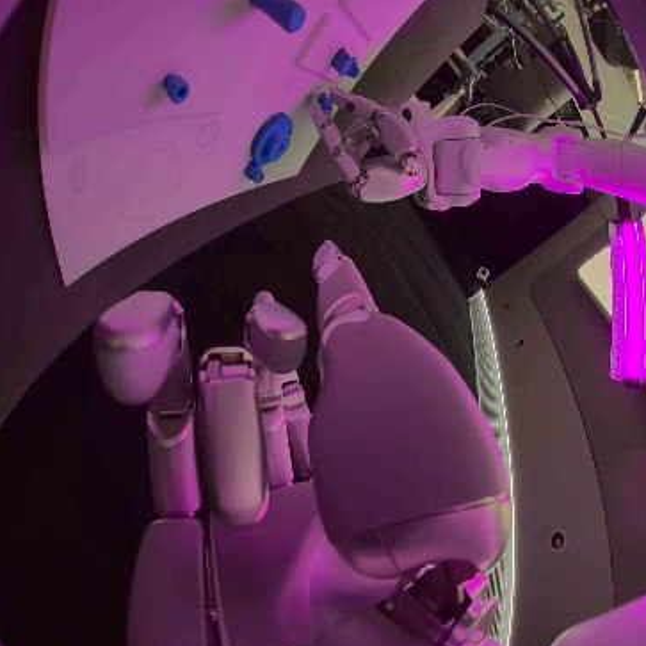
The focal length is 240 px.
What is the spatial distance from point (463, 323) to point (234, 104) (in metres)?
2.637

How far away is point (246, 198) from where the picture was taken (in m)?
0.371

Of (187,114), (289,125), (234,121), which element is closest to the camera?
(187,114)

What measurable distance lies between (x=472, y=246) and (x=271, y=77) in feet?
9.670

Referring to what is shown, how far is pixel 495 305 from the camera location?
2355mm

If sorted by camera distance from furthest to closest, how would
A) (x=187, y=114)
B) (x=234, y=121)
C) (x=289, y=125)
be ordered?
(x=289, y=125) → (x=234, y=121) → (x=187, y=114)

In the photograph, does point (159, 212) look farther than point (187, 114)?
Yes

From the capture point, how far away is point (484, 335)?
7.402ft

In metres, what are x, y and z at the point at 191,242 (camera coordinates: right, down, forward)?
(-0.195, -0.096, 0.320)

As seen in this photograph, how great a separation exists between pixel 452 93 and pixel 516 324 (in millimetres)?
1877

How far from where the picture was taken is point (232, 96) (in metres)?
0.174

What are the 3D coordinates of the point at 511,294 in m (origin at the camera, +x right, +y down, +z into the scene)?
(2.148, -0.288, 2.228)

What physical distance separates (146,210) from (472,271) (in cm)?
314.5

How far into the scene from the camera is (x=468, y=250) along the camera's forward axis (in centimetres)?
248.5

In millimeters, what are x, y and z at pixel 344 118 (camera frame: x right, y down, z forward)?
(39, -323, 409)

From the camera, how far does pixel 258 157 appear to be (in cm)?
26.8

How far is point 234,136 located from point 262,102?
0.041 m

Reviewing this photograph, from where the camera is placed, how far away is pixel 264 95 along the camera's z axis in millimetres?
204

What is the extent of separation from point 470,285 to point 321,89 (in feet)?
9.936

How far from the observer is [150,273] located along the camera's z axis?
0.890 ft

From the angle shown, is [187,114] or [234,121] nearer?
[187,114]

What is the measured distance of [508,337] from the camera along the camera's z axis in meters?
2.006
